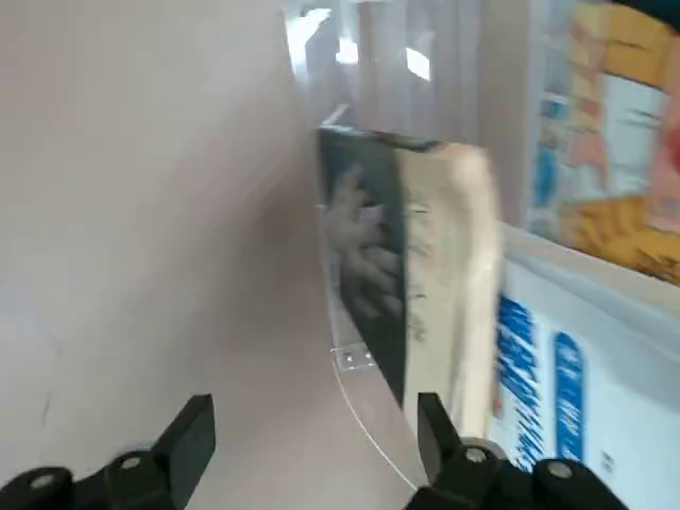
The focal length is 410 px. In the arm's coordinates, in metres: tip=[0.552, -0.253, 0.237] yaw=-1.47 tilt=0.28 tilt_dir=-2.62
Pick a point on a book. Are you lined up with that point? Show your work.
Book: pixel (367, 255)
Spot straight below the gripper: (302, 225)
Offset right in the image ≈ 0.042 m
Offset up in the image ≈ 0.004 m
Image right, in the arm's axes = (cos(yaw), sin(yaw)) = (cos(-1.47), sin(-1.47)) = (0.101, -0.995)
Image up, in the arm's axes = (-sin(yaw), cos(yaw)) = (0.995, 0.101)
Move = offset right × image right + offset up × image up = 0.042 × (0.101, -0.995) + 0.004 × (0.995, 0.101) = (0.008, -0.041) m
Goal = tip + move = (0.552, -0.253) + (0.008, -0.041) = (0.560, -0.294) m
Length of the move = √(0.008² + (-0.041)²) = 0.042 m
Lined up (within 0.02 m)? 0.042 ≥ 0.02, so no
